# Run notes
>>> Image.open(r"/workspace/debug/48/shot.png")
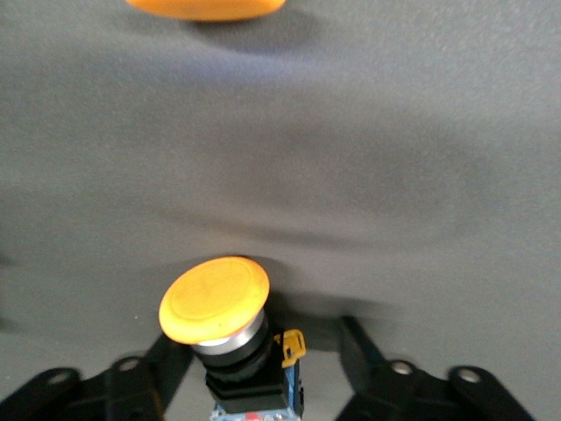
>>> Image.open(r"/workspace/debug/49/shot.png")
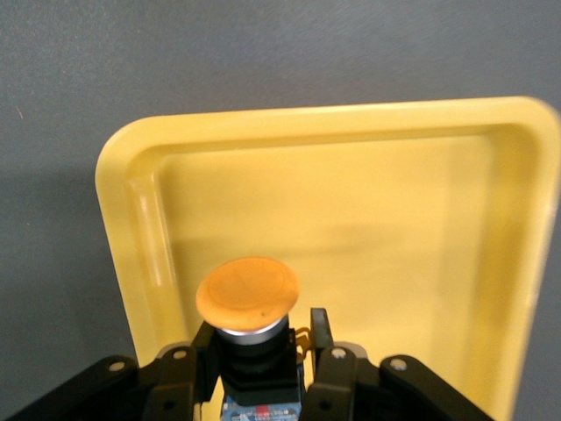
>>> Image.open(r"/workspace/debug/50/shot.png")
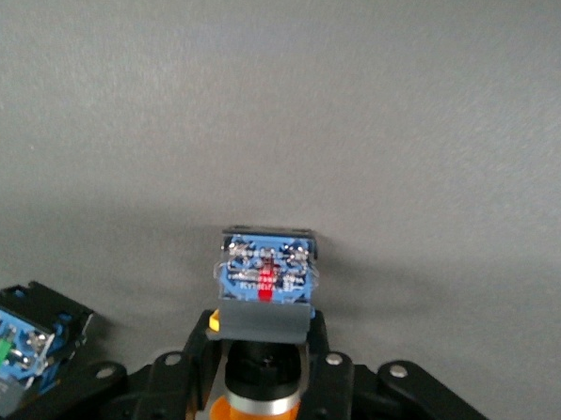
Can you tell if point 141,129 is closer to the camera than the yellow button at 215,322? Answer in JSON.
{"answer": false}
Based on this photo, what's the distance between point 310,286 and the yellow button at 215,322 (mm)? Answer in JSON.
{"answer_mm": 39}
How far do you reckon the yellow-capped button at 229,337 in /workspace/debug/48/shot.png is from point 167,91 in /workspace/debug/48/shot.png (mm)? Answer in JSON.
{"answer_mm": 85}
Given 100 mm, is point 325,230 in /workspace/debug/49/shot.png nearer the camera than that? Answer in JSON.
{"answer": false}
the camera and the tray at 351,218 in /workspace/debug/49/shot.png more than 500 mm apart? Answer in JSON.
{"answer": false}
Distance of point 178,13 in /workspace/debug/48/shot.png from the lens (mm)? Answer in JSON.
{"answer_mm": 81}
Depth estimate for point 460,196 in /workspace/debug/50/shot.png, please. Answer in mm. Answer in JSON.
{"answer_mm": 156}
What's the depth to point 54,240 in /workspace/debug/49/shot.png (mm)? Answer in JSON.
{"answer_mm": 219}
